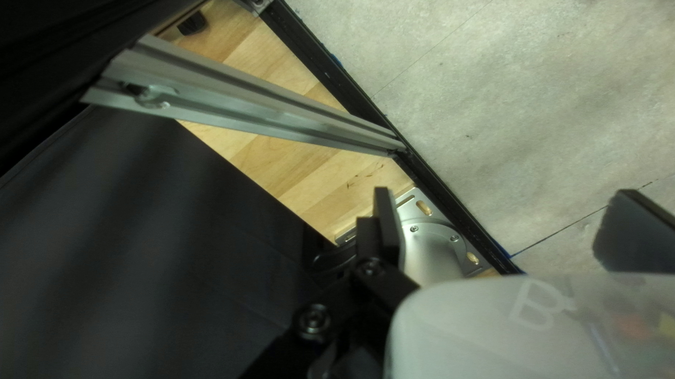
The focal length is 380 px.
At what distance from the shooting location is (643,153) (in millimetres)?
417

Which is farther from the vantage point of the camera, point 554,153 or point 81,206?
point 554,153

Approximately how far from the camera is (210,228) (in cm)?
46.4

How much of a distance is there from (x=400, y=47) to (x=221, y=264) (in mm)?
327

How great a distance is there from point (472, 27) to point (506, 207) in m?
0.227

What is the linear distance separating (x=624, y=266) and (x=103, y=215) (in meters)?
0.419

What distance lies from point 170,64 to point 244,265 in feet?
1.300

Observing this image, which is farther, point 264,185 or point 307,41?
point 264,185

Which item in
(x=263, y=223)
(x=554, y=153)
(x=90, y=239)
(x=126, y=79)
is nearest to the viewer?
(x=126, y=79)

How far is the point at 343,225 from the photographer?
468mm

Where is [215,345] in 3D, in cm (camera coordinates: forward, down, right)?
(43.1, 17.9, -14.0)

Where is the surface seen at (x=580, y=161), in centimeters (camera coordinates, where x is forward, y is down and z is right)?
(42.1, -3.2, 27.2)

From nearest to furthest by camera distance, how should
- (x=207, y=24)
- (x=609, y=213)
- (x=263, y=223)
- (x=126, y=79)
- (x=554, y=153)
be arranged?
(x=126, y=79)
(x=609, y=213)
(x=207, y=24)
(x=554, y=153)
(x=263, y=223)

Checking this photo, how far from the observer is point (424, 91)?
36.4cm

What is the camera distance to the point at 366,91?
0.361m

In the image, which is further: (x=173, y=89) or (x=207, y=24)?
(x=207, y=24)

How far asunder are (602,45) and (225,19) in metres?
0.338

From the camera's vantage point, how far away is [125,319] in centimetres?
35.9

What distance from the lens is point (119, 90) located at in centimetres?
12.4

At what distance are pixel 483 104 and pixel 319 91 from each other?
16.3 centimetres

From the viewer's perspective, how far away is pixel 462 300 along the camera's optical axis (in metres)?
0.076

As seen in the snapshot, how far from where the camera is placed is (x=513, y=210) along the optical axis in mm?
461

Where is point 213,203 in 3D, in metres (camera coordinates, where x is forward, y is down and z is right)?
(0.449, 0.015, -0.149)
